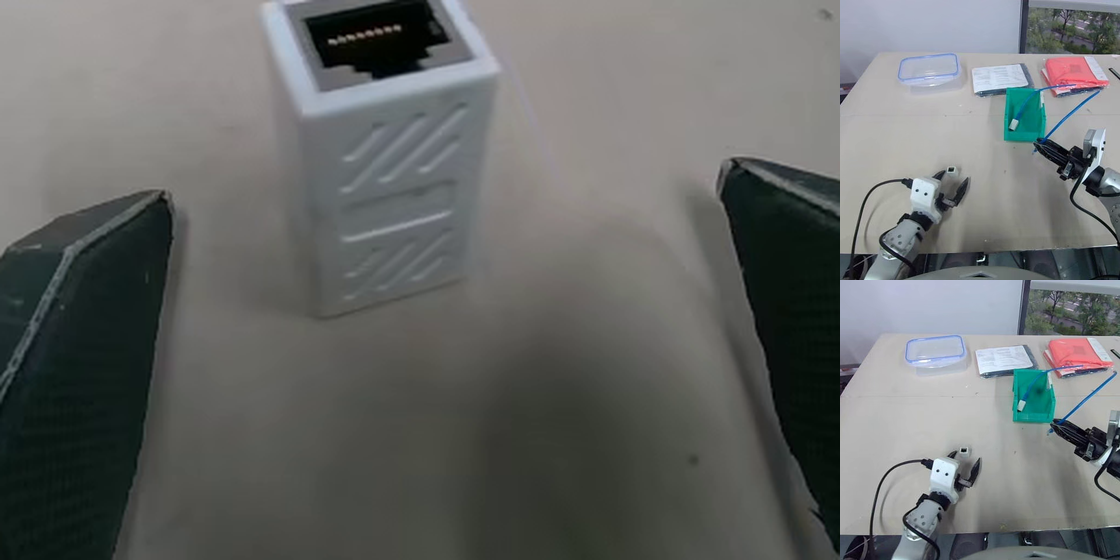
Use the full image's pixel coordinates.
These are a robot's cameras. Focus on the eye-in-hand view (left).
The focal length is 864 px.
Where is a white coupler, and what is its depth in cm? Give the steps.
Position in the image: (377, 142)
Opposite edges: (304, 157), (490, 122)
Span in pixels = √((490 − 304)² + (157 − 122)²) = 189 px
True span ≈ 2.0 cm
Distance from the camera = focal length × true span / span in pixels = 864 × 2.0 / 189 = 9.1 cm
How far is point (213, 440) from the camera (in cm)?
9.2
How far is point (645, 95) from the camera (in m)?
0.124
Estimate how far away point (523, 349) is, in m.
0.099
